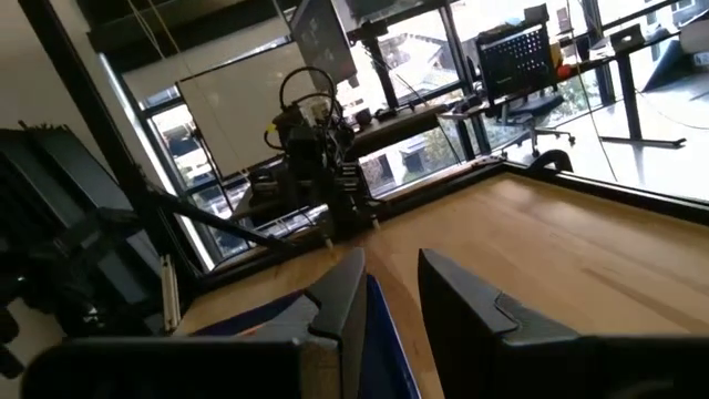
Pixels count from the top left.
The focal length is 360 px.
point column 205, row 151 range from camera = 140.5 inches.
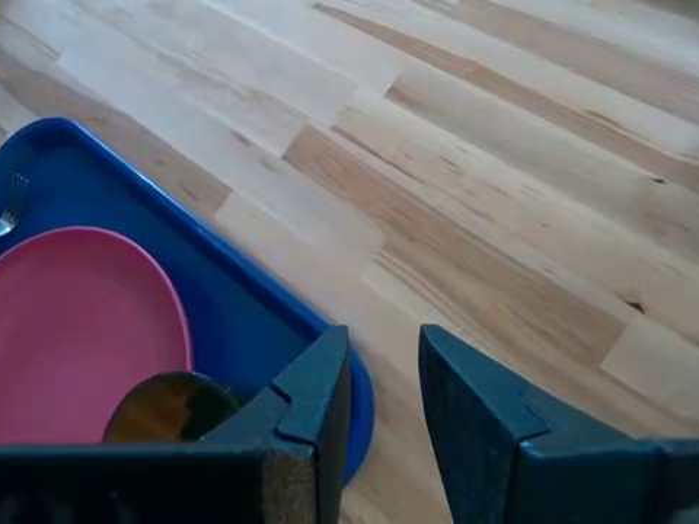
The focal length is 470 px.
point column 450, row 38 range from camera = 15.4 inches.
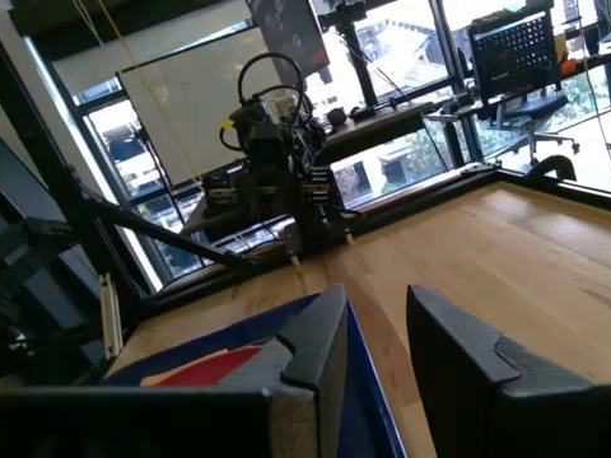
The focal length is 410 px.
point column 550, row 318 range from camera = 14.3 inches.
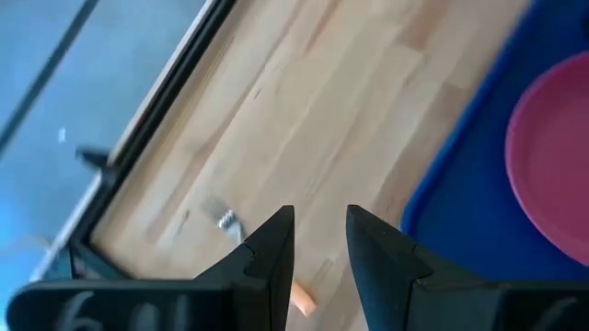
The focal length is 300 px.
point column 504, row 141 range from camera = 14.5 inches.
